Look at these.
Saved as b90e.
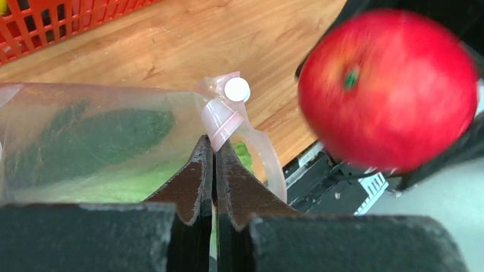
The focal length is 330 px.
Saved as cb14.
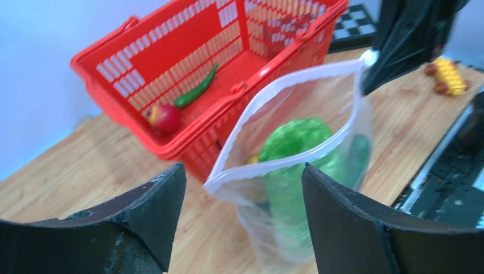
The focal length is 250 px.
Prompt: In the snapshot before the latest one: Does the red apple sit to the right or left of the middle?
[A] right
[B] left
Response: [A]

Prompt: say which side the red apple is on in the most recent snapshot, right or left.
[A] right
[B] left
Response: [B]

